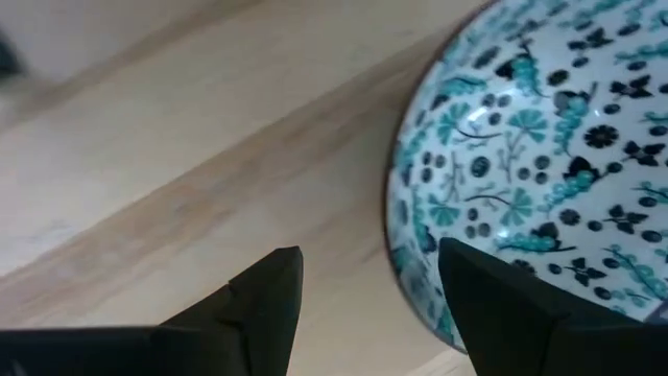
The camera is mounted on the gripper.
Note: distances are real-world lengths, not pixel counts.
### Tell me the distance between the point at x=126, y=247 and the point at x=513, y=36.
The distance is about 15.7 cm.

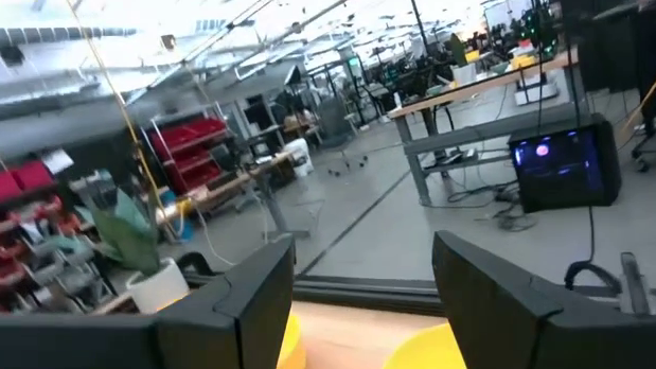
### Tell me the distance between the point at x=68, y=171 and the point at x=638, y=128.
The distance is about 591.4 cm.

